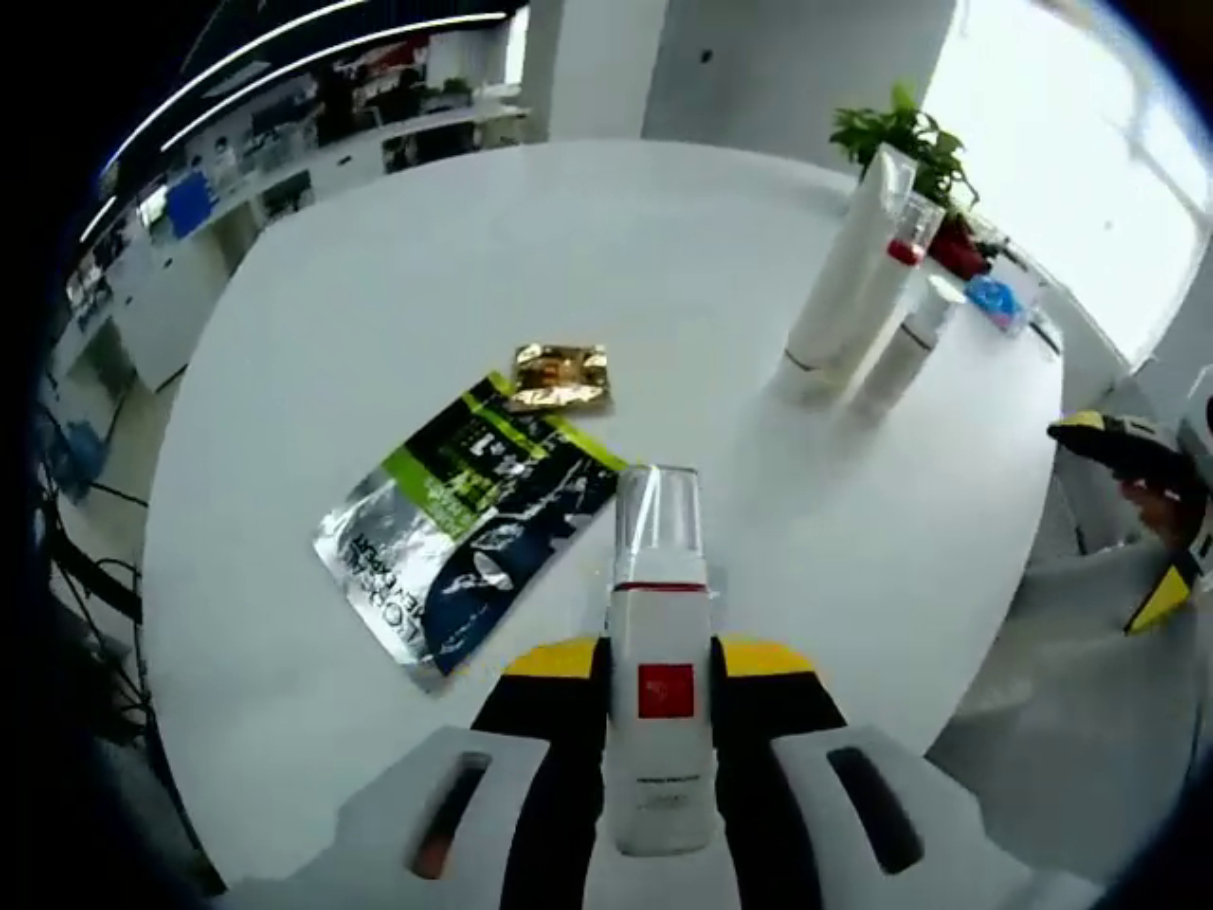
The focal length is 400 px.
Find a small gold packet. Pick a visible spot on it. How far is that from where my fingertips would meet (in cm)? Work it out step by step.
Where the fingertips would meet: at (637, 622), depth ~ 12.4 cm
Small gold packet: at (554, 374), depth ~ 25.4 cm
Ahead = object depth - fingertip depth = 25.4 - 12.4 = 13.0 cm
Right of the fingertips ~ -5.7 cm
Down from the fingertips ~ -11.1 cm
Straight-line distance = sqrt(ahead**2 + right**2 + down**2) = sqrt(13.0**2 + (-5.7)**2 + (-11.1)**2) = 18.0 cm
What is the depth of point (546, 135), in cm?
182.4
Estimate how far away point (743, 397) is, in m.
0.27
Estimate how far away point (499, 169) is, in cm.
55.4
